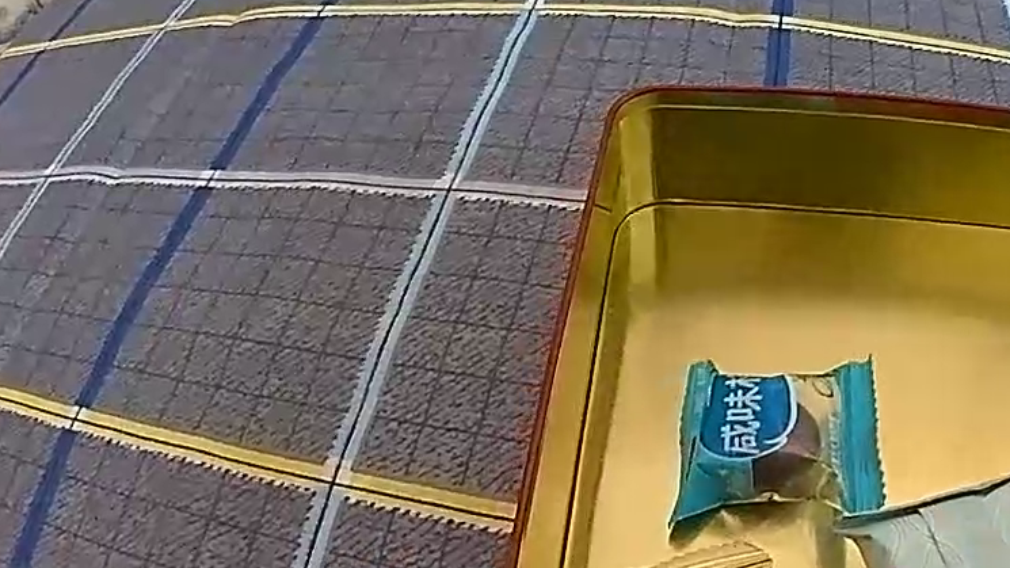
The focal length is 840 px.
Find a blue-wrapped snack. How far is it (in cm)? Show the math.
Pixel: (751, 434)
Opposite edges: (680, 443), (875, 429)
Span in pixels = sqrt((875 - 680)^2 + (443 - 429)^2) = 196 px
Physical span ≈ 4.6 cm
Distance from the camera = focal length * physical span / span in pixels = 840 * 4.6 / 196 = 19.7 cm
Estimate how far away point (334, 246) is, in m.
0.261
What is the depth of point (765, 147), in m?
0.227
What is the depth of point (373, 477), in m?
0.215
